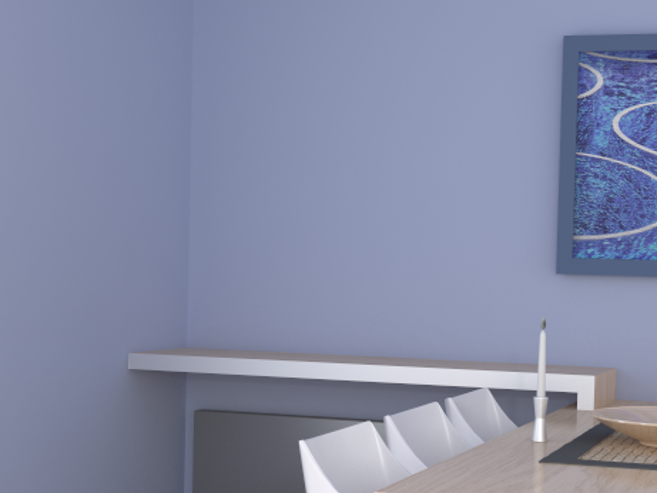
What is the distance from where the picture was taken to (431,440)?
3728 mm

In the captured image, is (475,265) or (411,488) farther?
(475,265)

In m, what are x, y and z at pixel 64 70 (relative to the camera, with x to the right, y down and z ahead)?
(-0.91, -0.61, 4.60)

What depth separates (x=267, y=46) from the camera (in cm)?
532

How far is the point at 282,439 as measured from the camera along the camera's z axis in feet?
16.9

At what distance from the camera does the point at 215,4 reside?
5.41 metres

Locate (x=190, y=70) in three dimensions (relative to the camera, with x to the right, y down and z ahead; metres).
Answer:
(-0.56, -0.73, 5.43)

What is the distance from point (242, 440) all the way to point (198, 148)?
4.04 feet

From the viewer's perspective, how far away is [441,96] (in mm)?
5027

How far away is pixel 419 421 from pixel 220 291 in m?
1.83

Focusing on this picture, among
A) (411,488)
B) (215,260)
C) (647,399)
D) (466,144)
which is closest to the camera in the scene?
(411,488)

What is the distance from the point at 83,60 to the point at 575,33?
1818mm

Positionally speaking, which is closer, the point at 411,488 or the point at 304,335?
the point at 411,488

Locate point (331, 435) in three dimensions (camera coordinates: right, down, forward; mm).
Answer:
(7, 469, 3139)

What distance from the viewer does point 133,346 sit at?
16.5ft

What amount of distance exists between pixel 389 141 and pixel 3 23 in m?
1.55

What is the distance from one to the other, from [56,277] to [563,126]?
1.93 meters

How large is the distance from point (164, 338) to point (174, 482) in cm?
61

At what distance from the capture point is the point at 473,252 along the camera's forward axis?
195 inches

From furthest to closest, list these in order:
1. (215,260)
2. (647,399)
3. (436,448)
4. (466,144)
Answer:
(215,260)
(466,144)
(647,399)
(436,448)

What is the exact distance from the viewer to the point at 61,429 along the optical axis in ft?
15.1

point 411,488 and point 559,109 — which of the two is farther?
point 559,109

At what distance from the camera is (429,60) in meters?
5.05
